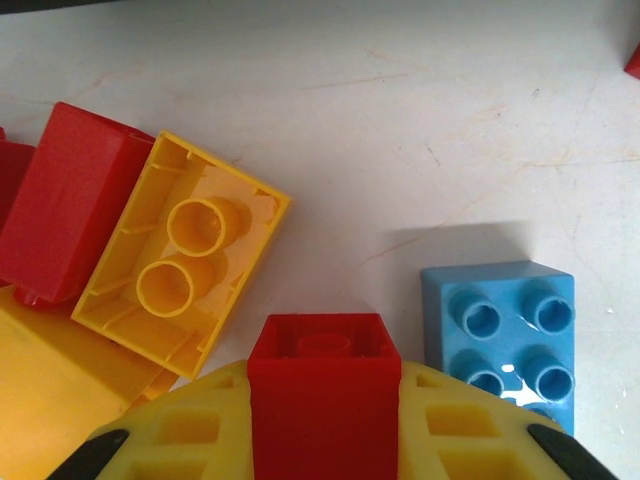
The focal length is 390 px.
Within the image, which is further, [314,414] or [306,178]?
[306,178]

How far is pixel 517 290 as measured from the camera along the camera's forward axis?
0.090 metres

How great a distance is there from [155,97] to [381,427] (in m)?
0.097

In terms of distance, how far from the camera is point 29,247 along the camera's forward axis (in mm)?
79

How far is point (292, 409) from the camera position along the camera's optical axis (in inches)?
3.09

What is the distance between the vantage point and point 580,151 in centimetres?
10.6

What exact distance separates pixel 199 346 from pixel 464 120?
9.0 cm

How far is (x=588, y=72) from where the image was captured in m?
0.103

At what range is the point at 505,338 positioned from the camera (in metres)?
0.091

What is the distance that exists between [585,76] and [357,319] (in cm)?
8.8

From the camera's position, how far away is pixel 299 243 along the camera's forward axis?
10.9 cm

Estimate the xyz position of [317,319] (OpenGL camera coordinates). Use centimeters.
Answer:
(-0.1, -2.0, -10.1)

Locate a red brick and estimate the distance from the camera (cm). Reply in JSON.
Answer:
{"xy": [322, 370], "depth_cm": 7.8}

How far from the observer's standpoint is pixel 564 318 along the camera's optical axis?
0.089 m

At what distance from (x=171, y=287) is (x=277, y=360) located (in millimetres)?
33

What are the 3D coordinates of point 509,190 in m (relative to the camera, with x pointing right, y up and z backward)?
(0.052, 0.013, -0.107)

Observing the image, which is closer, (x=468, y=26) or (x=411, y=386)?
(x=411, y=386)
